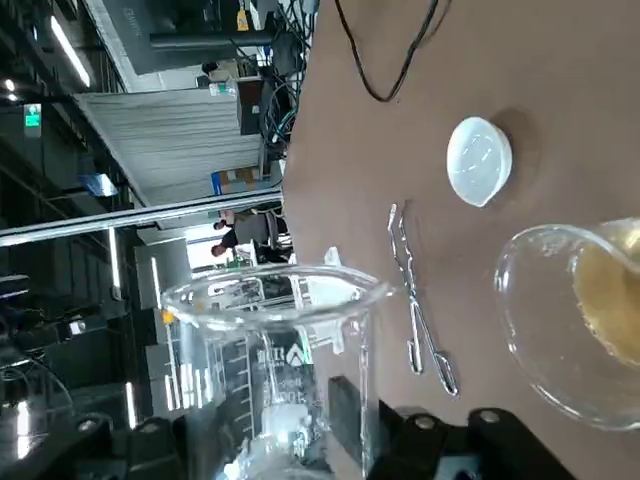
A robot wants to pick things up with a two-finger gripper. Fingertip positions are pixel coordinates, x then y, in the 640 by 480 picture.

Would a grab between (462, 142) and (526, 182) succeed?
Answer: Yes

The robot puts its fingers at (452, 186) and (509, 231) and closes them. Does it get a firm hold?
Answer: No

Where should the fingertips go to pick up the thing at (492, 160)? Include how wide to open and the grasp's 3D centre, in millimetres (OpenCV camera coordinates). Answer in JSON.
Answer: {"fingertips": [[488, 102], [496, 215]], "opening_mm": 89, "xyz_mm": [135, -65, 305]}

